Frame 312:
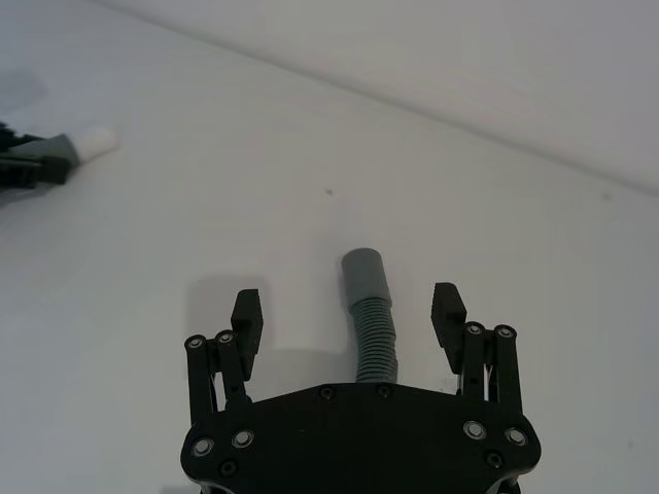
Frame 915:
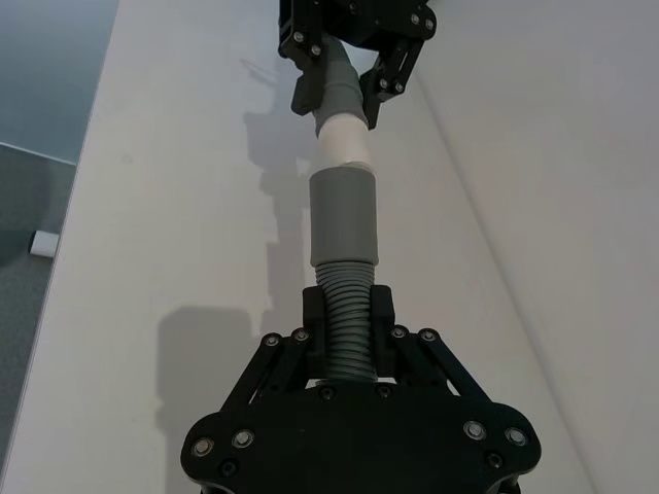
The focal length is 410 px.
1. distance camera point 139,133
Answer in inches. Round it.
11 inches.
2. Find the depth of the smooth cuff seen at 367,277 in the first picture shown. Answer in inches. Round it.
10 inches.
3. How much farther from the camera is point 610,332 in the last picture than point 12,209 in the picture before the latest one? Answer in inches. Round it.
6 inches.
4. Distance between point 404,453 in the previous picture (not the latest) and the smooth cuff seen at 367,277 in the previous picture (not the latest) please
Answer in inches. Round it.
6 inches.
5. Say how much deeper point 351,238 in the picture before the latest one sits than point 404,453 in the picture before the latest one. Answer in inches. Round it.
8 inches.
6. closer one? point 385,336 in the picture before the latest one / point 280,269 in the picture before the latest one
Point 385,336 in the picture before the latest one.
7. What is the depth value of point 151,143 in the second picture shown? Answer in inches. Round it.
11 inches.
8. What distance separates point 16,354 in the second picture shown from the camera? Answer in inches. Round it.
30 inches.
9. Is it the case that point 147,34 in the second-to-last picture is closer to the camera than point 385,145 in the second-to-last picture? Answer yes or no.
No.
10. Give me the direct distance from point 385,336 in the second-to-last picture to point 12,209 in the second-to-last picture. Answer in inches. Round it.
10 inches.
